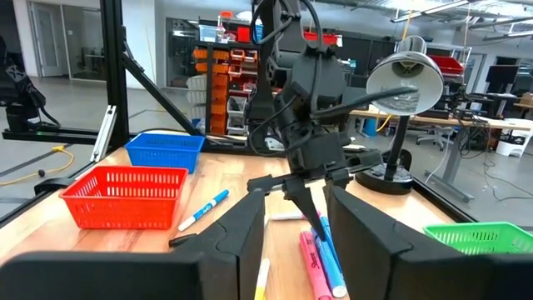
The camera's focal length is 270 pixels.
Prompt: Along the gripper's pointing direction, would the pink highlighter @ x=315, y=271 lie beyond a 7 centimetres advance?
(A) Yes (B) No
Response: A

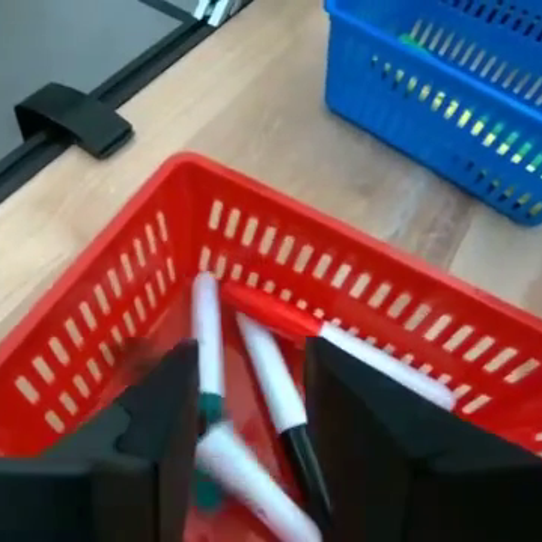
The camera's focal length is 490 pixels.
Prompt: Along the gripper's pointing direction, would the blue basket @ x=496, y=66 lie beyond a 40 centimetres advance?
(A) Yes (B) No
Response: B

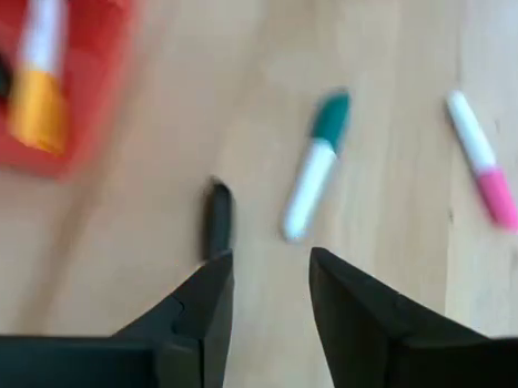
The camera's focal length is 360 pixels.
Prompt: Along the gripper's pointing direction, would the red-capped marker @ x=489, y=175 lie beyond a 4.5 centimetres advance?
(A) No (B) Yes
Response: B

